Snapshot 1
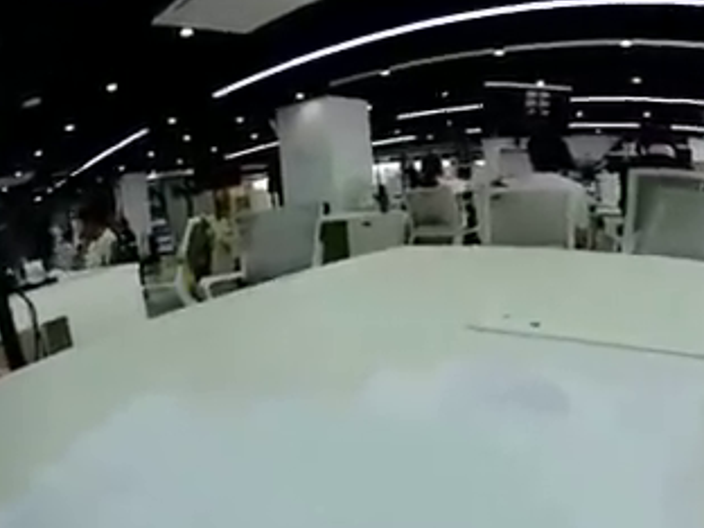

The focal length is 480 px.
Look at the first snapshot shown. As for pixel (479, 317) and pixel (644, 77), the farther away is pixel (644, 77).
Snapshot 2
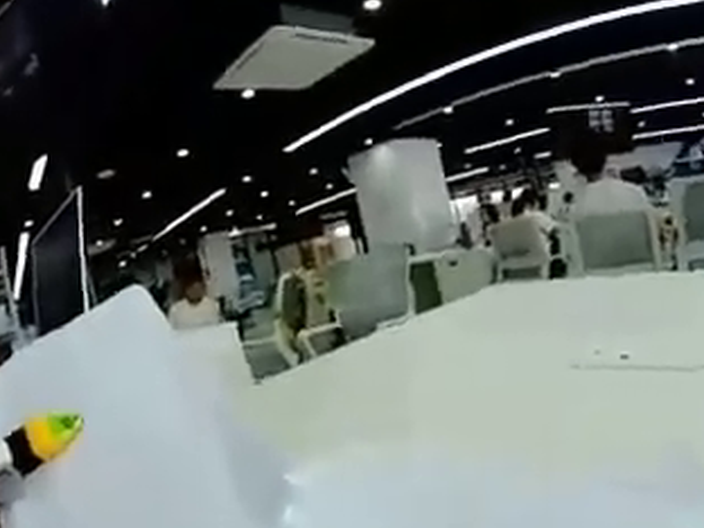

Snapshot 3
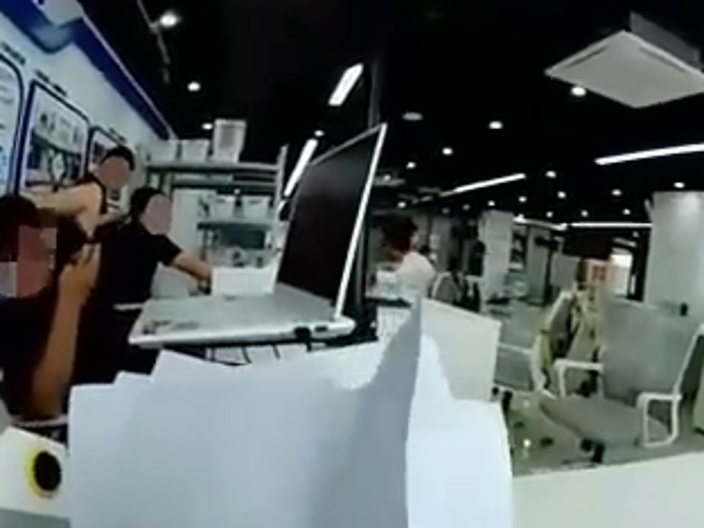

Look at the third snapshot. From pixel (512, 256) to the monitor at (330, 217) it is 4.6 m.
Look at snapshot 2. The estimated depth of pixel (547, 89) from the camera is 5.3 m.
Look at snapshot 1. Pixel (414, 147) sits 5.6 m from the camera.
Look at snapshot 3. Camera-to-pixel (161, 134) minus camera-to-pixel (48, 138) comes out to 2.6 m.
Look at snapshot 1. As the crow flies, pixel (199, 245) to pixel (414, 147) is 3.6 m.
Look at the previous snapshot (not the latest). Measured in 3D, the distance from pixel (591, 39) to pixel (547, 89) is 1.2 m.
